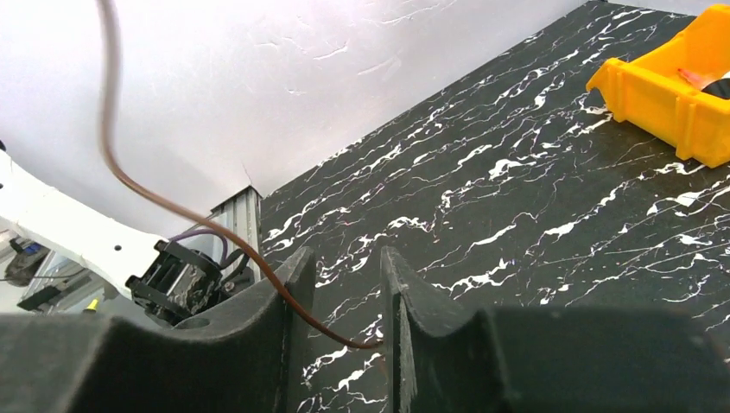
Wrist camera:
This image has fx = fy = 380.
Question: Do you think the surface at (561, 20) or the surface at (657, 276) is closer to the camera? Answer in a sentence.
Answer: Looking at the surface at (561, 20) and the surface at (657, 276), the camera sits closer to the surface at (657, 276).

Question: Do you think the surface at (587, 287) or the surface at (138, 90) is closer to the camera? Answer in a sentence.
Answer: Looking at the surface at (587, 287) and the surface at (138, 90), the camera sits closer to the surface at (587, 287).

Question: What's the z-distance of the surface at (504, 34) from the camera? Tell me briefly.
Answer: The scene depth at the surface at (504, 34) is 687 mm.

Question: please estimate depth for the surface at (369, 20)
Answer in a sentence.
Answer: Along the camera's viewing axis, the surface at (369, 20) is 622 mm out.

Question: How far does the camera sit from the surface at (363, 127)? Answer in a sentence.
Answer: The distance between the camera and the surface at (363, 127) comes out to 700 mm.

